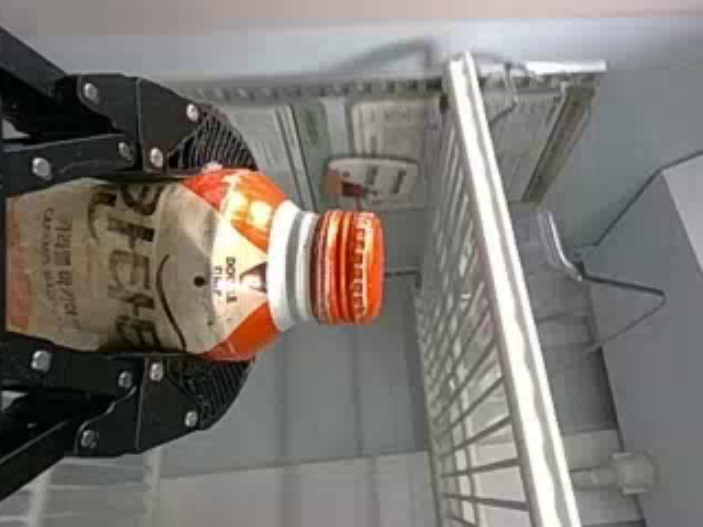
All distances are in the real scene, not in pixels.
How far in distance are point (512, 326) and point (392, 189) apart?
0.219 meters

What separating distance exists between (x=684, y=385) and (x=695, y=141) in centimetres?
19.8

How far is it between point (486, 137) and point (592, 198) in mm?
248

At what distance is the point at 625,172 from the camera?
381 mm

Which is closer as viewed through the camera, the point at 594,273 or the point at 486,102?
the point at 486,102

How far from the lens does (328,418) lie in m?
0.516

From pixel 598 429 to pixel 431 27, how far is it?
43.4 centimetres

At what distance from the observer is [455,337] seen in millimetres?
332

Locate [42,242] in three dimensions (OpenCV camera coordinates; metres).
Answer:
(-0.089, -0.006, 0.149)

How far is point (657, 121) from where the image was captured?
1.071 ft

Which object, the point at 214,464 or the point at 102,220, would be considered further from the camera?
the point at 214,464

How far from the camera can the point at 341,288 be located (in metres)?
0.140

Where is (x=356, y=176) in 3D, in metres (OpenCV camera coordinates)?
(0.005, -0.066, 0.364)

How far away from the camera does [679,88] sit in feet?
0.978

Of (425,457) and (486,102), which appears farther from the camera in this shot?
(425,457)

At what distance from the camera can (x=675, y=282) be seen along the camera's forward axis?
14.37 inches

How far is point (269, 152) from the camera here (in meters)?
0.347
